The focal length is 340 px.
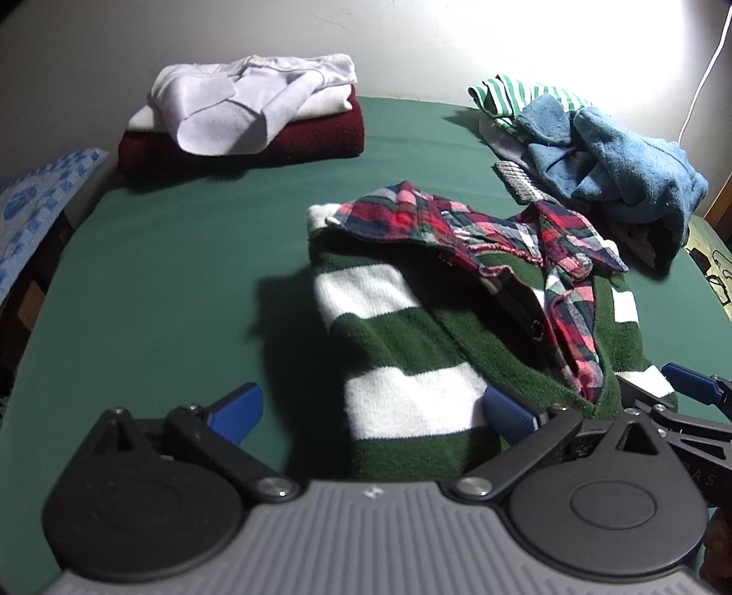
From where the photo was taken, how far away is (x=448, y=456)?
122 mm

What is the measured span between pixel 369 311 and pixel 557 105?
1.455 ft

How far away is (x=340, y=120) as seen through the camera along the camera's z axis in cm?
31.0

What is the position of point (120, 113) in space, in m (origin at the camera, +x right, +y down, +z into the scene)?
(-0.439, -0.328, 0.388)

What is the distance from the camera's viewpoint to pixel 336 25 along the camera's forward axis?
38.5cm

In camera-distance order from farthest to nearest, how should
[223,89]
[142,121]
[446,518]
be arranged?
[223,89]
[142,121]
[446,518]

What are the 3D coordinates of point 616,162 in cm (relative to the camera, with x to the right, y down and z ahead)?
(25.3, -15.0, 27.0)

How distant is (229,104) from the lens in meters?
0.275

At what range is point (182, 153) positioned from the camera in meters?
0.272

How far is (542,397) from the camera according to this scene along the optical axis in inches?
5.42

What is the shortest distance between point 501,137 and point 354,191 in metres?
0.242

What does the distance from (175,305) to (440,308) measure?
0.572 ft

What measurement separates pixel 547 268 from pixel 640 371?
9.8 cm

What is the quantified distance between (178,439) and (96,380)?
156 millimetres

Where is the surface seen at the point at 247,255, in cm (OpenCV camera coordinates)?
(-9.6, -3.7, 24.1)

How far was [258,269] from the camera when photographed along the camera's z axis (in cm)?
23.5

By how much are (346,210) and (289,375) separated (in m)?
0.102

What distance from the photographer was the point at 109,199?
269 mm

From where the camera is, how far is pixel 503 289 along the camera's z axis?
16.4 centimetres

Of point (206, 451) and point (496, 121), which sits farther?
point (496, 121)

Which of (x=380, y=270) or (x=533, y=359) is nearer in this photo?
(x=533, y=359)

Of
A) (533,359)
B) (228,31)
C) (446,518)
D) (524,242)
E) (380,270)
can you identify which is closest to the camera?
(446,518)

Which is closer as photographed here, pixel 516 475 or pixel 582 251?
pixel 516 475
